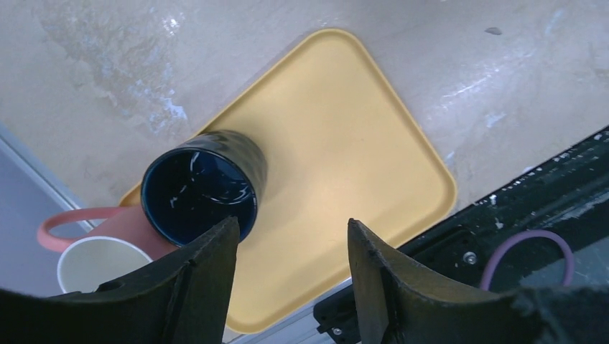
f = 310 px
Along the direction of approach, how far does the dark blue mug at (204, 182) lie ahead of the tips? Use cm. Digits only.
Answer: 12.1
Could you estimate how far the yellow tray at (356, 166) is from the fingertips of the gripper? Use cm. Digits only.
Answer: 17.5
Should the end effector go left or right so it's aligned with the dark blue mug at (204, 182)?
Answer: left
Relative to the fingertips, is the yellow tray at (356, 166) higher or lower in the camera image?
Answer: higher
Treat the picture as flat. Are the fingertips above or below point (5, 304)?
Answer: above
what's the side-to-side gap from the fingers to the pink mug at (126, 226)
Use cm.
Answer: left by 13.7
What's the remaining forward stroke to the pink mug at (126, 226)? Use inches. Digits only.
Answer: 2.0
